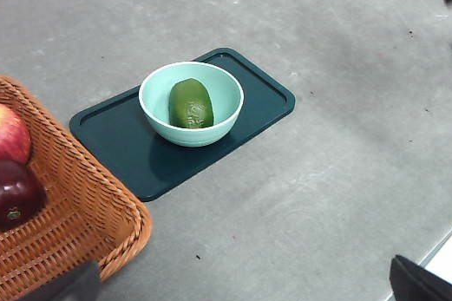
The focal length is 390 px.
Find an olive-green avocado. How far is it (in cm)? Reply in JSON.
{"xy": [190, 105], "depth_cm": 46.0}
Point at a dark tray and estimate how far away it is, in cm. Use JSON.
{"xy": [120, 139], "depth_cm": 48.1}
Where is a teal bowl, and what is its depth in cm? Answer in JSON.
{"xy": [224, 121], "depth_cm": 44.6}
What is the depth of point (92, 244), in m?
0.390
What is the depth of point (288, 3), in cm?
70.5
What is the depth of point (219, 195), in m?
0.446
